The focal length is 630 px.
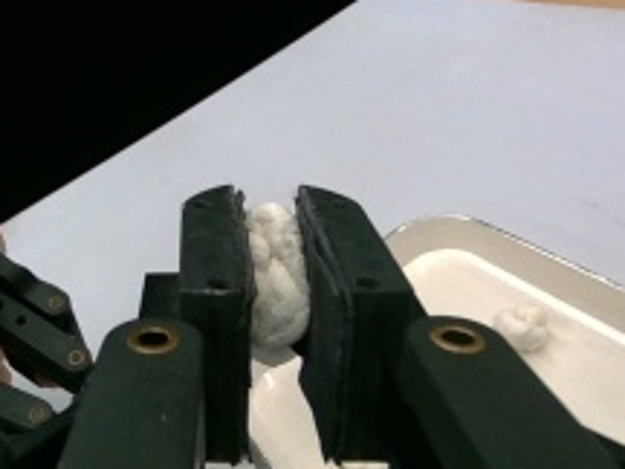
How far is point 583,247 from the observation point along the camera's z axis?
1.025 feet

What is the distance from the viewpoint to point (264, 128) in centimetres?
51.4

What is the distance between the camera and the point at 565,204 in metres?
0.338

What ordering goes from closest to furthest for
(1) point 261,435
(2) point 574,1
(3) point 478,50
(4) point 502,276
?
1. (1) point 261,435
2. (4) point 502,276
3. (3) point 478,50
4. (2) point 574,1

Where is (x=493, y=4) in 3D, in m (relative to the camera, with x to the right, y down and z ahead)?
(0.147, -0.191, 0.540)

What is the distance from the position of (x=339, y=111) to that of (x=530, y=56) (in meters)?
0.136

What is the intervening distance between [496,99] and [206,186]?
0.211 m

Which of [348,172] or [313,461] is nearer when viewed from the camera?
[313,461]

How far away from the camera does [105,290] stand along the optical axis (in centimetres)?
41.5

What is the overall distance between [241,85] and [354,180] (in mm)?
236

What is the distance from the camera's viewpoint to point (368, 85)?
0.508 m

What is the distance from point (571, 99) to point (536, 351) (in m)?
0.192

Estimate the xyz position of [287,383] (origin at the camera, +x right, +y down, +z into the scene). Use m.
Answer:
(-0.013, 0.070, 0.304)

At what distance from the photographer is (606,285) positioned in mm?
269

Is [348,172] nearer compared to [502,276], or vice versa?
[502,276]

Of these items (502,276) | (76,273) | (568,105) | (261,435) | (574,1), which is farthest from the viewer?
(574,1)

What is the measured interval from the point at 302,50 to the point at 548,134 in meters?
0.299

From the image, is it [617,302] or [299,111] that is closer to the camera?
[617,302]

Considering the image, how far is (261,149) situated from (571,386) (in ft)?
0.969

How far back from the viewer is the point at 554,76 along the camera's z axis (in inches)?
16.81

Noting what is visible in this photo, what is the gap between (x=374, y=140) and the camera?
0.444 m

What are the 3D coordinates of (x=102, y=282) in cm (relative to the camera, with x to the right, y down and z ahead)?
(-14.6, 3.4, 42.4)

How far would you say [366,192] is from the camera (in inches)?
15.80
